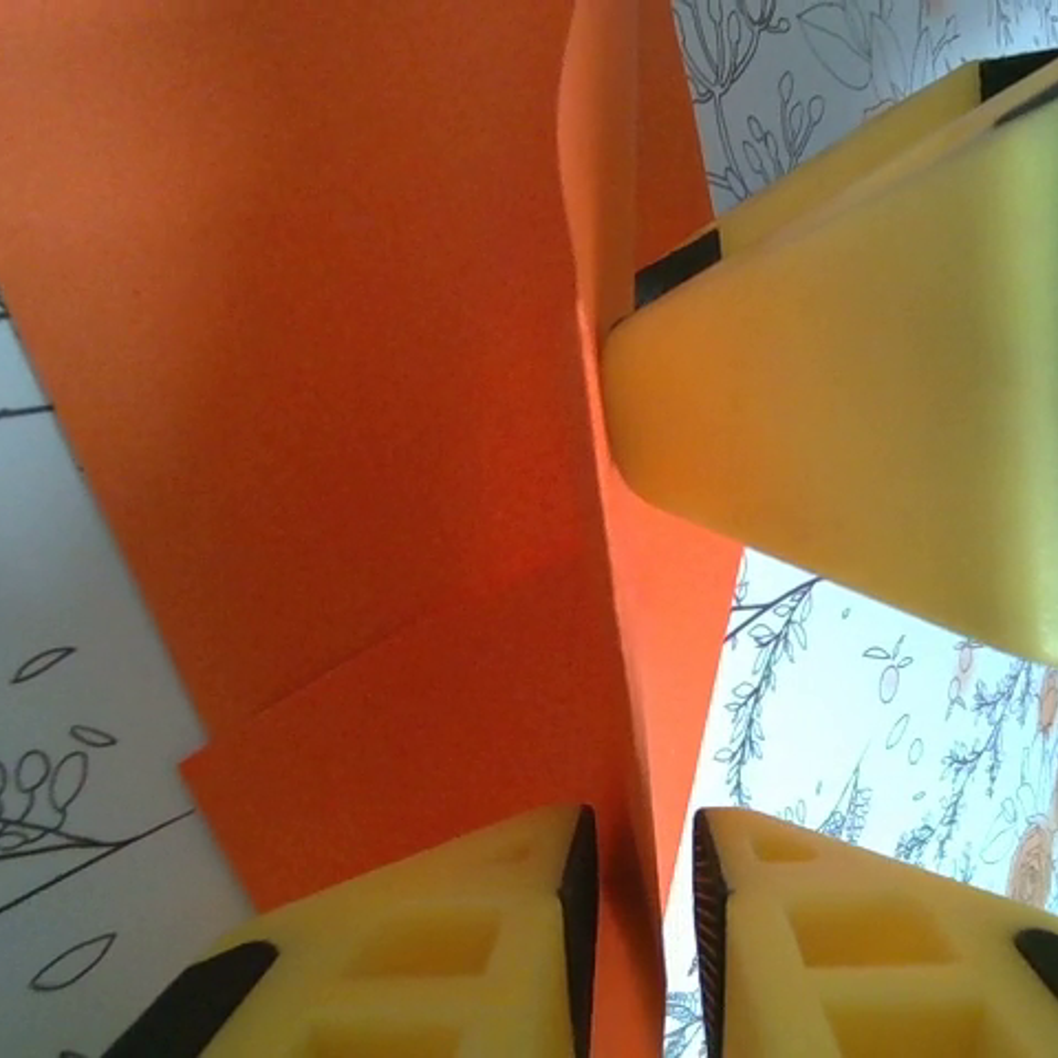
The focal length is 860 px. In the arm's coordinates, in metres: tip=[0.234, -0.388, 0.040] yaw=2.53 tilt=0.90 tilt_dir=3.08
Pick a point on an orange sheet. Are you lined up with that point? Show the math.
Orange sheet: pixel (316, 252)
Going straight down, the gripper lands at: (638, 842)
Gap right in the picture ≈ -0.025 m
Gap up in the picture ≈ 0.064 m
Picture right, in the arm's axes = (cos(yaw), sin(yaw)) = (cos(2.53), sin(2.53)) = (-0.819, 0.574)
Picture up, in the arm's axes = (-sin(yaw), cos(yaw)) = (-0.574, -0.819)
Move = gap right × picture right + gap up × picture up = -0.025 × (-0.819, 0.574) + 0.064 × (-0.574, -0.819) = (-0.016, -0.067) m
Target = tip + move = (0.234, -0.388) + (-0.016, -0.067) = (0.218, -0.455) m
Distance to move = √((-0.016)² + (-0.067)²) = 0.069 m
Lined up (within 0.02 m)? 0.069 ≥ 0.02, so no
